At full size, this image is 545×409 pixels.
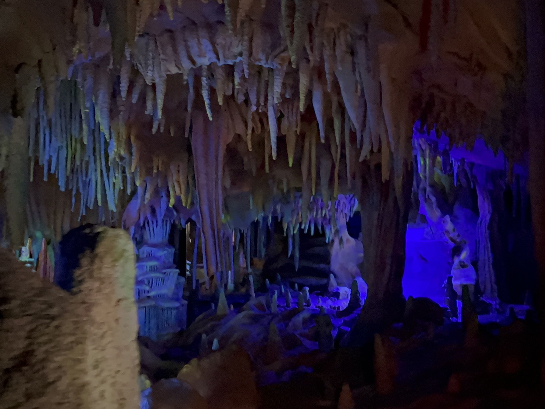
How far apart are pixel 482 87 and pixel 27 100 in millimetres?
5478

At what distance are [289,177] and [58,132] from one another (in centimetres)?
502

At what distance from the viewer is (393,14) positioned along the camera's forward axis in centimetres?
430

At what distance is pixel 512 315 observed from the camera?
9091 mm

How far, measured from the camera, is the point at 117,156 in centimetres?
742

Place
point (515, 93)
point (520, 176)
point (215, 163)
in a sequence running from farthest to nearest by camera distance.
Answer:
point (520, 176)
point (215, 163)
point (515, 93)

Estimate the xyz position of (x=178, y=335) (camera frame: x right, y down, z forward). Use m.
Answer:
(-2.52, 3.50, 11.86)

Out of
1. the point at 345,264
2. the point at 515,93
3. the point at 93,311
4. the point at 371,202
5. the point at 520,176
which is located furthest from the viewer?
the point at 345,264

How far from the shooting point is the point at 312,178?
798cm

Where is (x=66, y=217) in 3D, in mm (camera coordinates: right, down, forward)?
(-3897, 240, 8413)

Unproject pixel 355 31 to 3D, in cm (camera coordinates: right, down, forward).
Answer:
(84, -176, 449)

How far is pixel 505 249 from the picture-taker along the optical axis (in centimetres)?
1355

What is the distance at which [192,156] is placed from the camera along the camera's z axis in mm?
8080

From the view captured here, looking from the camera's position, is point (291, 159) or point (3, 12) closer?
point (3, 12)

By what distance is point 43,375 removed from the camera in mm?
1708

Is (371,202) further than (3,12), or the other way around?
(371,202)

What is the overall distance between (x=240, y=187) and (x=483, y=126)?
17.4 feet

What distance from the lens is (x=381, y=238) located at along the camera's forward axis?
9.16 meters

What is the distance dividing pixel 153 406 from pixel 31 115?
3.61 metres

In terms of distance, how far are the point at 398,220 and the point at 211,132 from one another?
441cm

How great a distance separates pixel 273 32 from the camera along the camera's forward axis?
15.2 feet

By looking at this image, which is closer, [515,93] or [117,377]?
[117,377]

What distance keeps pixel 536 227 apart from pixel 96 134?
6128 mm
